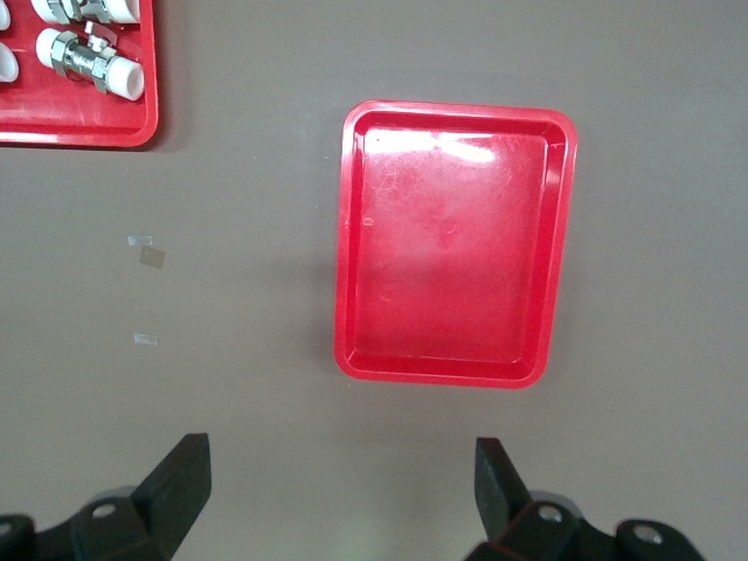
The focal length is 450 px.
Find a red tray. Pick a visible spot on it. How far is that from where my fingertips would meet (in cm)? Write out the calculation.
Where the fingertips would meet: pixel (347, 447), depth ≈ 16.4 cm
Red tray: pixel (456, 192), depth ≈ 54.4 cm
Ahead = object depth - fingertip depth = 54.4 - 16.4 = 38.0 cm
Right of the fingertips ≈ 10.6 cm
Down from the fingertips ≈ -16.8 cm
Total distance = sqrt(ahead^2 + right^2 + down^2) = sqrt(38.0^2 + 10.6^2 + (-16.8)^2) = 42.9 cm
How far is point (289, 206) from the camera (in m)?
0.556
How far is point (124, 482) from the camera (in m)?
0.642
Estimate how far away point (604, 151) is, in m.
0.530
